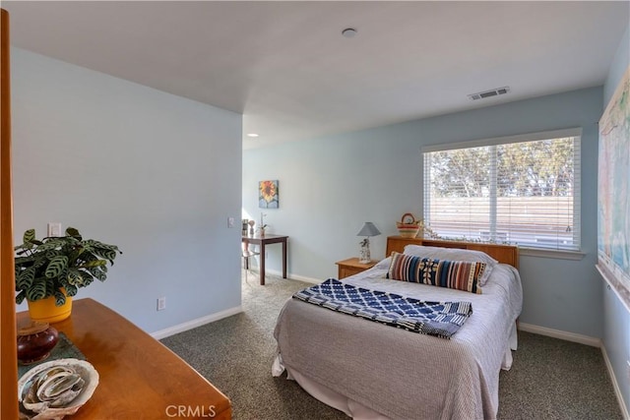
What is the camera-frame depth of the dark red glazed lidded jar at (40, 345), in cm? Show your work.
Opposite edges: (33, 321), (33, 362)
Actual size across the view ≈ 13.9 cm
Size in pixels = 362 - 321 = 41 px
Focal length ≈ 310 px
Depth = focal length × actual size / size in pixels = 310 × 13.9 / 41 = 105.1 cm
